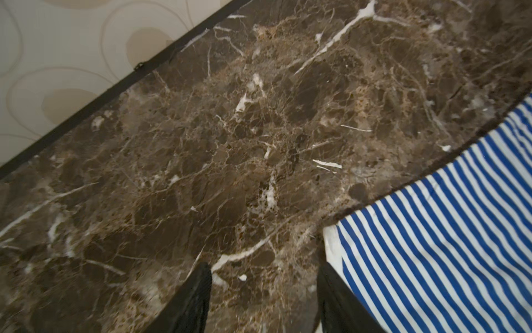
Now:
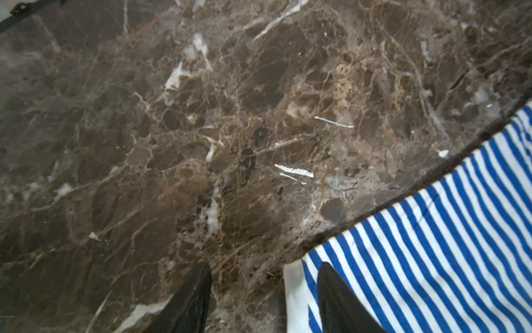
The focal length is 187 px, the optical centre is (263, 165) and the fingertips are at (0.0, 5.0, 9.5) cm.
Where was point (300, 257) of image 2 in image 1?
[335, 224]
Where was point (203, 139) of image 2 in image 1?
[262, 144]
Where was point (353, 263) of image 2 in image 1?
[375, 230]
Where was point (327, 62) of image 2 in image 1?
[348, 86]
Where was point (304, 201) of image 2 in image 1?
[335, 185]
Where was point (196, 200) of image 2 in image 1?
[258, 185]
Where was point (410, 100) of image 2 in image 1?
[416, 109]
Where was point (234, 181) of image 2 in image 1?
[284, 172]
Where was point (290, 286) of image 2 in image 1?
[328, 243]
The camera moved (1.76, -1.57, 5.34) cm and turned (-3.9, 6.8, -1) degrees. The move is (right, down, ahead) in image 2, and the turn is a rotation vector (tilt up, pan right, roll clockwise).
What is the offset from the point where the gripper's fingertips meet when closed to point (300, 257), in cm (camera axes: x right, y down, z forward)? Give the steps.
In image 1: (335, 224)
Lens distortion: small
Corrected for the turn = (335, 224) rotated by (3.9, -6.8, 1) degrees = (309, 209)
Parallax in y = 209 - 257 = -48 px
Pixels from centre = 209 - 165 = 44 px
Depth = (focal length * move down - pixels from centre * move ahead) / parallax = (187 * (-1.57) - 44 * 5.34) / (-48) = (-293.59 - 234.96) / (-48) = -528.55 / (-48) = 11.0 cm
Right of the camera: about 2.2 cm
Down from the camera: about 5.1 cm
From the fingertips = (right, down, depth) - fingertips = (2.2, 5.1, 11.0) - (0.0, 5.0, 9.5) = (2.2, 0.1, 1.5) cm
Between the fingers? maybe
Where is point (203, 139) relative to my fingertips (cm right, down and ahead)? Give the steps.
In image 1: (262, 144)
Lens distortion: small
Corrected for the turn = (262, 144) rotated by (3.9, -6.8, 1) degrees = (240, 131)
Parallax in x = 240 - 203 = 37 px
Pixels from centre = 240 - 263 = -23 px
Depth = (focal length * move right - pixels from centre * move ahead) / parallax = (187 * 1.76 - (-23) * 5.34) / 37 = (329.12 - (-122.82)) / 37 = 451.94 / 37 = 12.2 cm
Right of the camera = (x - centre x) * depth / focal length = (203 - 263) * 12.2 / 187 = -3.9 cm
Down from the camera = (y - centre y) * depth / focal length = (139 - 165) * 12.2 / 187 = -1.7 cm
From the fingertips = (right, down, depth) - fingertips = (-3.9, -1.7, 12.2) - (0.0, 5.0, 9.5) = (-3.9, -6.7, 2.7) cm
Between the fingers? no
